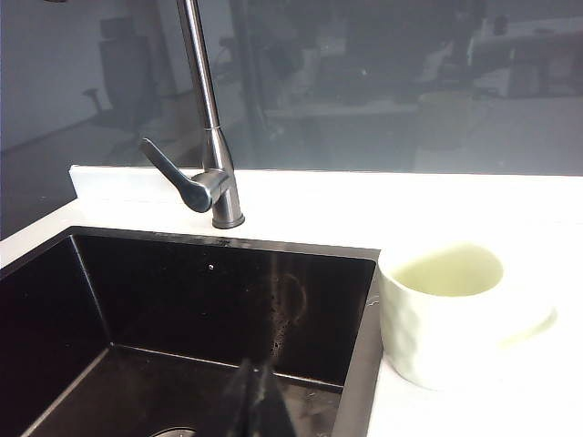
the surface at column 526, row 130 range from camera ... 51.2 cm.
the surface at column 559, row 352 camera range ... 33.4 cm.
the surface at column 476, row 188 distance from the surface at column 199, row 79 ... 37.9 cm.
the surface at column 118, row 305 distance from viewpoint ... 64.1 cm.
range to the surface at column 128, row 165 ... 70.8 cm.
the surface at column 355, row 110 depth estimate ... 56.1 cm.
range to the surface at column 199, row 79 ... 52.0 cm.
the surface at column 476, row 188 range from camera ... 53.4 cm.
